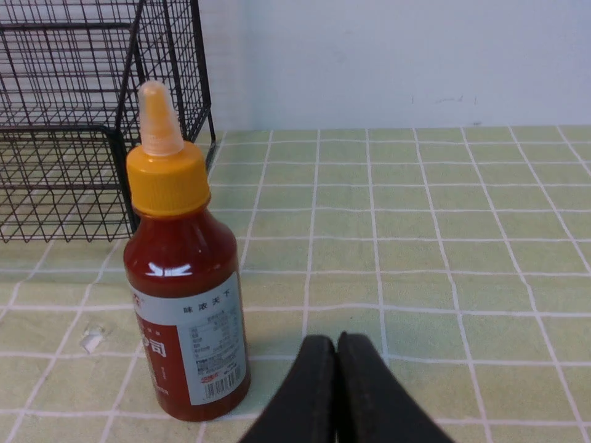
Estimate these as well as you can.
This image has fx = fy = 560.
Measured from the camera, the closer of the surface at <443, 23> and the surface at <154, 147> is the surface at <154, 147>.
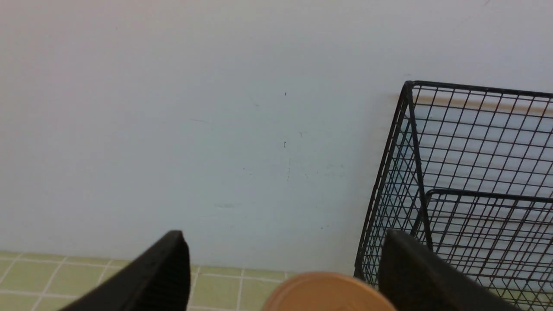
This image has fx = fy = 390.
Measured from the camera, the closer of the surface at <254, 211> and the surface at <155, 36> is the surface at <155, 36>.
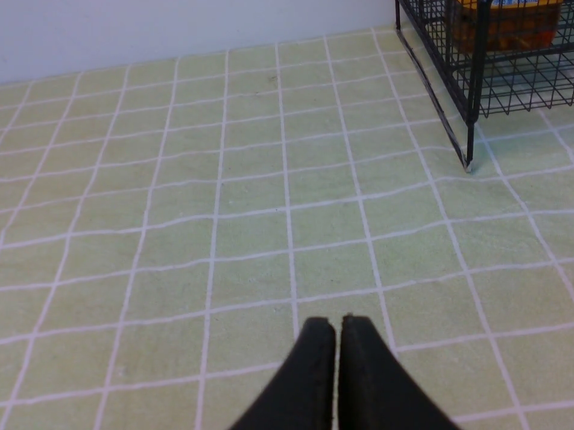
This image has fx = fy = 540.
Measured from the camera, the closer of the surface at <329, 238> and the surface at <434, 302> is the surface at <434, 302>.
